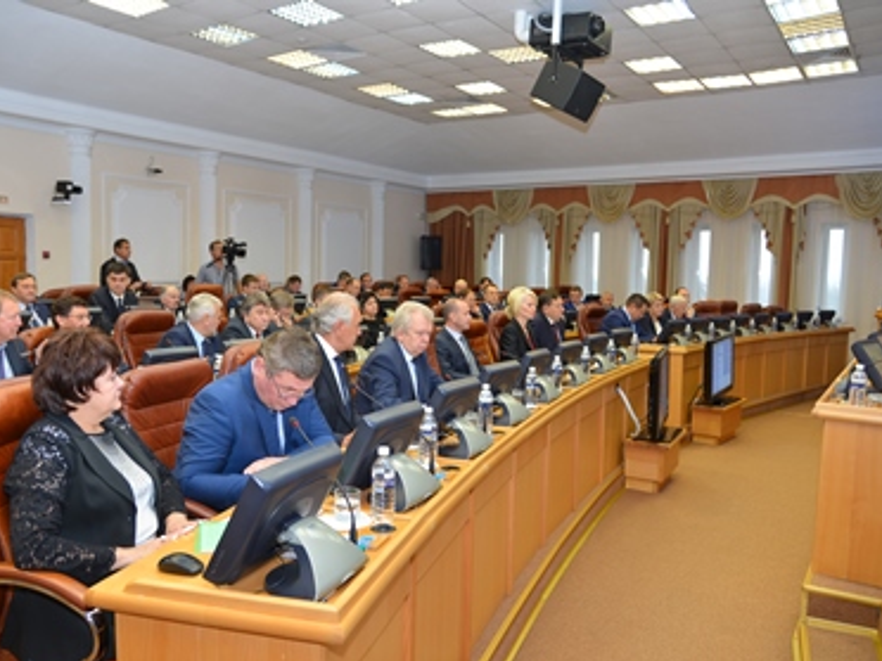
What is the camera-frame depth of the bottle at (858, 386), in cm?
321.0
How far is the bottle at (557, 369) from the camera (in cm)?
460.0
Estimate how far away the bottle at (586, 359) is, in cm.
491.6
